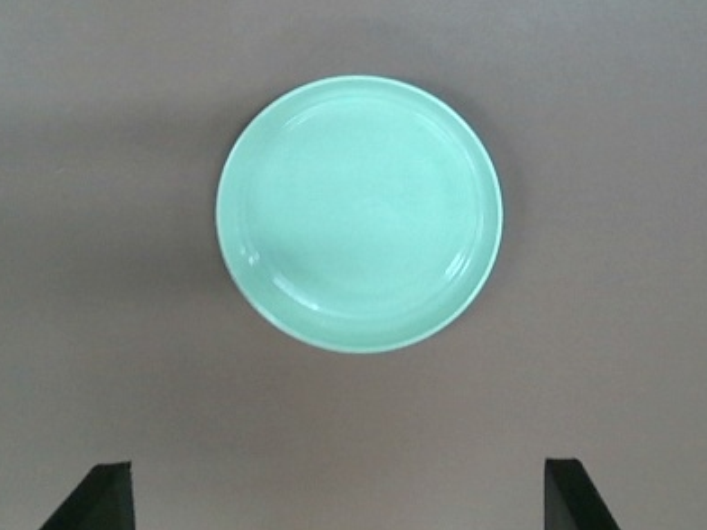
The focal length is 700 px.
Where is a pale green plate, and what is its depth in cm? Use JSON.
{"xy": [358, 199], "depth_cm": 50.2}
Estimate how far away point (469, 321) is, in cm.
52.7
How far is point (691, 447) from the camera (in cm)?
55.1
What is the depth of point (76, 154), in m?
0.501
